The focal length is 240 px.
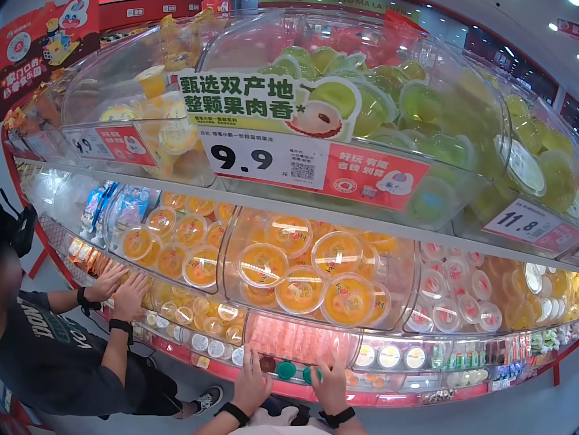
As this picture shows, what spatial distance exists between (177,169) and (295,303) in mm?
226

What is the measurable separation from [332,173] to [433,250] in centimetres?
35.5

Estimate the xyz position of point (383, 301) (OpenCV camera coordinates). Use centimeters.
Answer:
(13.6, 12.1, 30.8)

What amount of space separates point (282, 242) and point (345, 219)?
15.2 centimetres

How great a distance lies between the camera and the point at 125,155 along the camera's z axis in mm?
210

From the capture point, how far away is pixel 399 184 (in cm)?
16.3

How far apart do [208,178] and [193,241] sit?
0.21m

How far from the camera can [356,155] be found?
15.0cm

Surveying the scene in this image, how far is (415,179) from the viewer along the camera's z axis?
6.00 inches

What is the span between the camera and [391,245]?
0.35 meters

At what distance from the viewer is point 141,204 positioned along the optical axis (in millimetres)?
456

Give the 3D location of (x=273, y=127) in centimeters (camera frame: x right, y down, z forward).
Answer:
(-1.1, -5.8, 14.6)

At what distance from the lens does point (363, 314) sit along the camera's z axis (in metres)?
0.28

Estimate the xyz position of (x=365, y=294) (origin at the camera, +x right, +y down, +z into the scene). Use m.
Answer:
(0.102, 0.104, 0.293)

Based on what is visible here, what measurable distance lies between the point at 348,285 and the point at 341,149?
0.680 feet

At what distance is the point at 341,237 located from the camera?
34.2cm

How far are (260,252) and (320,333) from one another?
11.53 inches

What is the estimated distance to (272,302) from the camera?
0.33 metres

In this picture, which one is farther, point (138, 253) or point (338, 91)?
point (138, 253)
